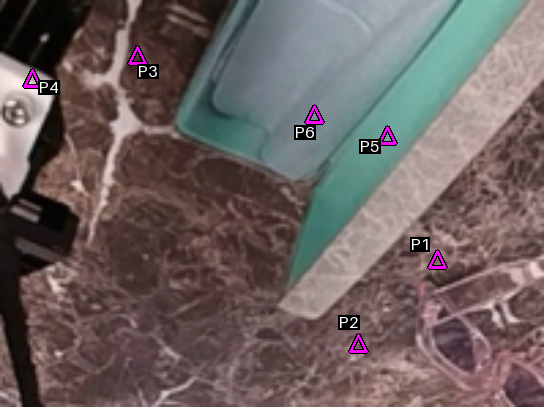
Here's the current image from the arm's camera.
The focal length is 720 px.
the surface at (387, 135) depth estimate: 234 millimetres
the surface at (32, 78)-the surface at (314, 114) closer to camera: The surface at (32, 78)
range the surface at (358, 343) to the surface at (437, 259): 95 millimetres
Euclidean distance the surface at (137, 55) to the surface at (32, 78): 154 millimetres
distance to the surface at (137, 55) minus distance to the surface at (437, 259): -71 millimetres
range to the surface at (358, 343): 432 millimetres
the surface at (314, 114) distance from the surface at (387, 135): 48 millimetres
